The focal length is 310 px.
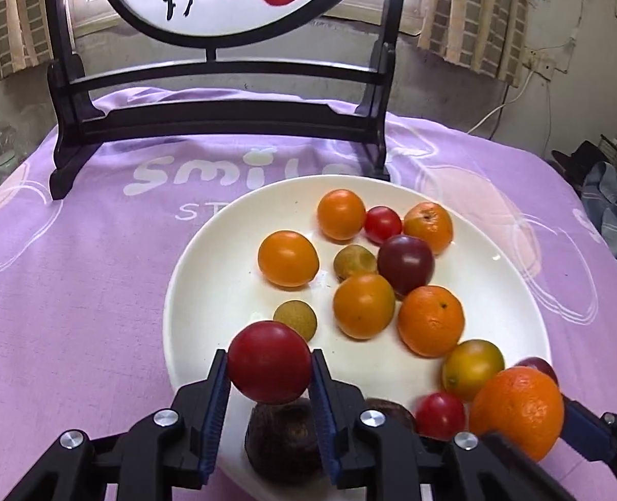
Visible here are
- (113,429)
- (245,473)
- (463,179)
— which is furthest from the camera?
(463,179)

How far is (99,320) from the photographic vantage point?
0.169m

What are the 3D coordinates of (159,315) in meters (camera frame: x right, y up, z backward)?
(-0.094, -0.041, -0.181)

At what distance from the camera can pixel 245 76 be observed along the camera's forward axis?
83.2 cm

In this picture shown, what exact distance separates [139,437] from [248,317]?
0.127m

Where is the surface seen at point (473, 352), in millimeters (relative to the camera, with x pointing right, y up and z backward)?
(95, -54, -153)

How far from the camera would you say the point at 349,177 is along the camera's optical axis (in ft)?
0.867

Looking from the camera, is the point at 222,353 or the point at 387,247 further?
the point at 387,247

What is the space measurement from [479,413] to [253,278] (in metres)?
0.159

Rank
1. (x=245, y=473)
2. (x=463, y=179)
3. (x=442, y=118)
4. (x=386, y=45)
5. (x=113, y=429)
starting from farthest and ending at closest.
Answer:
(x=442, y=118), (x=463, y=179), (x=386, y=45), (x=113, y=429), (x=245, y=473)

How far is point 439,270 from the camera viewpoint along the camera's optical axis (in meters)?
0.241

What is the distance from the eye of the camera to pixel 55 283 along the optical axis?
7.03 inches

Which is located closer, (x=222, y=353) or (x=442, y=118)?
(x=222, y=353)

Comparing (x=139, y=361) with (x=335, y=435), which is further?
(x=139, y=361)

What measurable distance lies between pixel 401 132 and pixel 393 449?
16.53 inches

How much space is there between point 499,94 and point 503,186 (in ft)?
2.527

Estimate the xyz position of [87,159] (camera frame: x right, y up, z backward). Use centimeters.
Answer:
(-26.3, 12.0, -30.3)

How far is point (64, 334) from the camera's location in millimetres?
155

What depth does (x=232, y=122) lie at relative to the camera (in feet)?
1.015

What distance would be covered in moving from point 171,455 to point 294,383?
51mm

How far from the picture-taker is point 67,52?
0.215m

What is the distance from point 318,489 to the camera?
11.0cm

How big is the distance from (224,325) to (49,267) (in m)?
0.159
